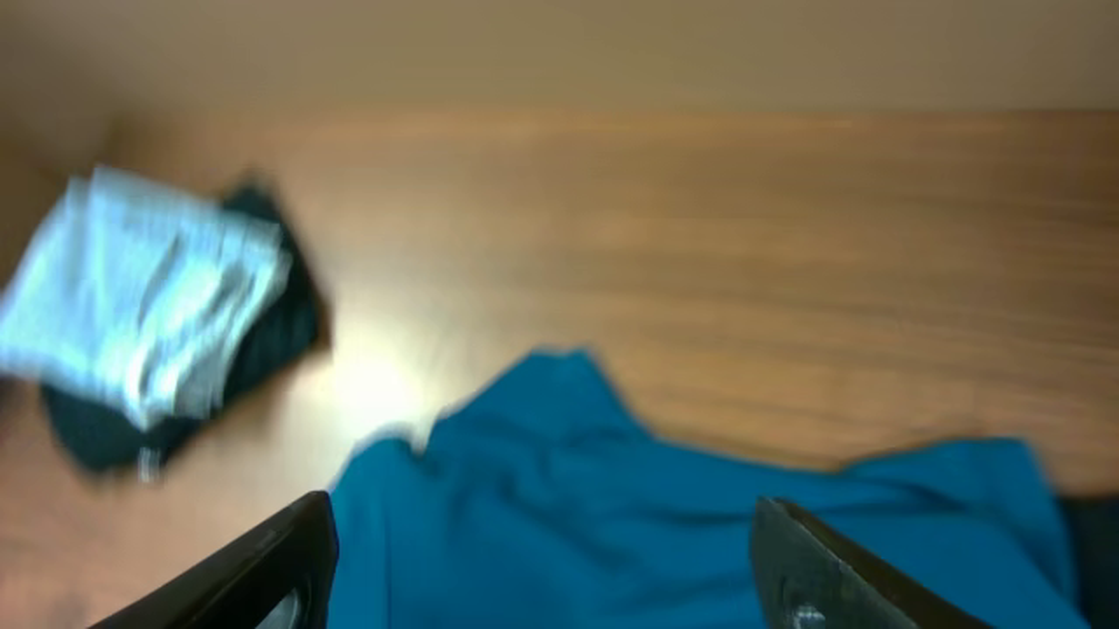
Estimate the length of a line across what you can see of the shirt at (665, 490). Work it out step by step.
Actual size ~ 58.8 cm
Endpoints: (331, 490), (1051, 490)
Size in pixels = 1051 - 331 = 720 px
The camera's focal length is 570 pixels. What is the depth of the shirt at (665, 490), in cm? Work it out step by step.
Depth = focal length * actual size / size in pixels = 570 * 58.8 / 720 = 46.5 cm
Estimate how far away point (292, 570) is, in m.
0.079
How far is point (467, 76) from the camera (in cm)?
65.4
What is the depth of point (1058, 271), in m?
0.491
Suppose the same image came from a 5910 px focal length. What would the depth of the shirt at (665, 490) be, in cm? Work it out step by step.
Depth = focal length * actual size / size in pixels = 5910 * 58.8 / 720 = 482.6 cm
